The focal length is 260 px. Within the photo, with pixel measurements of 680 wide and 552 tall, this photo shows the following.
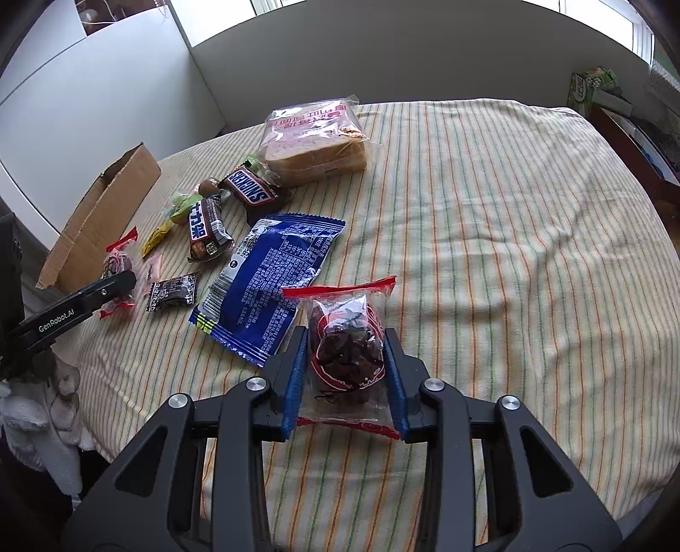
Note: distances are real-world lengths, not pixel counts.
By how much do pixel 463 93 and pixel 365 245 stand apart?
678 mm

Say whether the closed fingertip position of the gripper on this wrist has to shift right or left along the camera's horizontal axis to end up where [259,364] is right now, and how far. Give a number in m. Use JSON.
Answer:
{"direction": "left", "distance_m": 0.045}

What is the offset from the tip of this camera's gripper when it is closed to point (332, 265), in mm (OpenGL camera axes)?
(-7, 38, -31)

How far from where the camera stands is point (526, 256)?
0.127 meters

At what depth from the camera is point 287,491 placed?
9.2 centimetres

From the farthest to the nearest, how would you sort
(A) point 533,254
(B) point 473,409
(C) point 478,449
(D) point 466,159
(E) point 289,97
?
(E) point 289,97
(D) point 466,159
(A) point 533,254
(C) point 478,449
(B) point 473,409

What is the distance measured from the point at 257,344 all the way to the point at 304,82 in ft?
2.388

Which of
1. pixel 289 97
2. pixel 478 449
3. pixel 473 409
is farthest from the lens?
pixel 289 97

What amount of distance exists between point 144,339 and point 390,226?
0.680ft

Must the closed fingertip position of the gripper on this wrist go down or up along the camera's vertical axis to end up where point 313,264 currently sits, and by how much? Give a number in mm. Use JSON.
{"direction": "up", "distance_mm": 39}

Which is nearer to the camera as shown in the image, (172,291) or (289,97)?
(172,291)

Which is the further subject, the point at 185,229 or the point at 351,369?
the point at 185,229

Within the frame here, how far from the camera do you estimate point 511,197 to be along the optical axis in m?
0.158

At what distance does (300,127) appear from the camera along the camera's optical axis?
0.644 feet

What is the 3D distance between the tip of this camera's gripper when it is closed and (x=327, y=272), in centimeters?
4.5

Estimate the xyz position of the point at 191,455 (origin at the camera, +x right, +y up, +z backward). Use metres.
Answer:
(-0.042, -0.053, -0.050)

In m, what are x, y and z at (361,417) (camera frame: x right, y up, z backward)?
(0.008, -0.063, -0.097)

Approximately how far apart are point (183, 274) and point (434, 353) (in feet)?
0.625

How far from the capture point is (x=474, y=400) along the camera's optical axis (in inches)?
2.77

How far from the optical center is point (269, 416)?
6.7 cm

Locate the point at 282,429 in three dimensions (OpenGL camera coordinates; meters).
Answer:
(-0.017, -0.047, -0.064)

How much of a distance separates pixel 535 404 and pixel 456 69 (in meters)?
0.740

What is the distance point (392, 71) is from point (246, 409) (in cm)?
74.7

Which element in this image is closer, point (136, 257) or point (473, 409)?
point (473, 409)

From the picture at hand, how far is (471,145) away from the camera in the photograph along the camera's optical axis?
0.197 m

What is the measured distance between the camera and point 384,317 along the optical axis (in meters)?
0.131

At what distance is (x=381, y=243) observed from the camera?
162 mm
